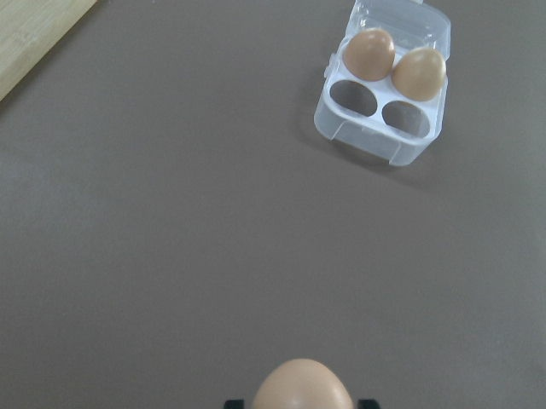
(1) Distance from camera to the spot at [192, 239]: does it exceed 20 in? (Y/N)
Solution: N
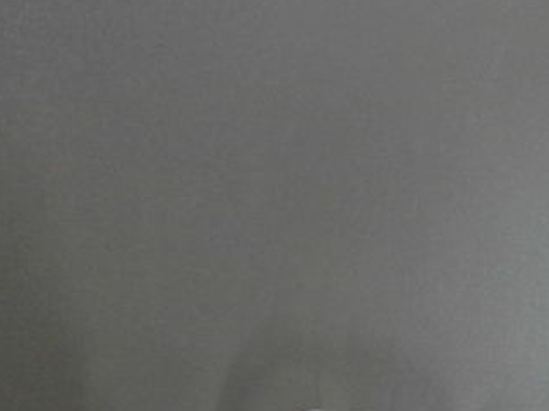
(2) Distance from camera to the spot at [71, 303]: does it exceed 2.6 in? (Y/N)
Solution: Y
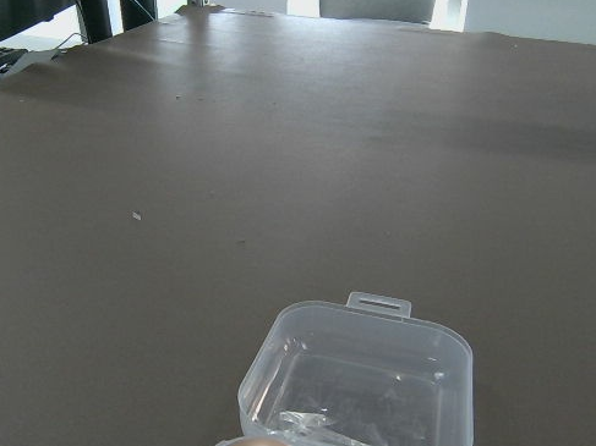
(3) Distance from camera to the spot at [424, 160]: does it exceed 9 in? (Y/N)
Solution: Y
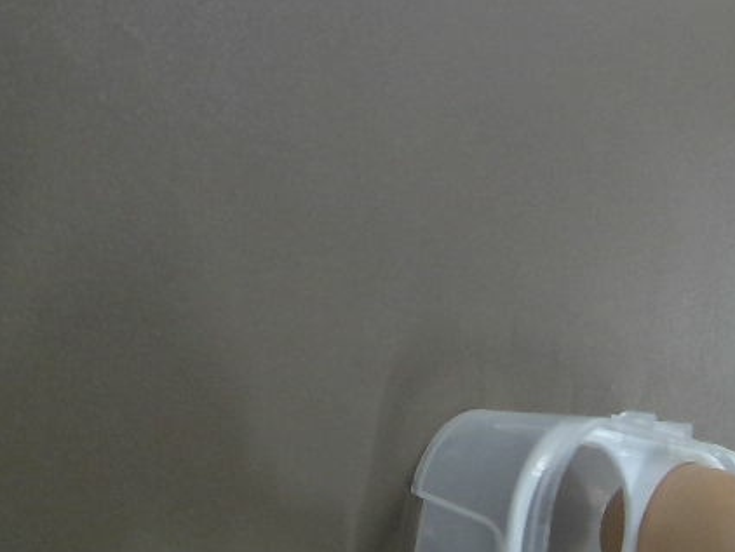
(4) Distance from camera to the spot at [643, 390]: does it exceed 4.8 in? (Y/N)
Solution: Y
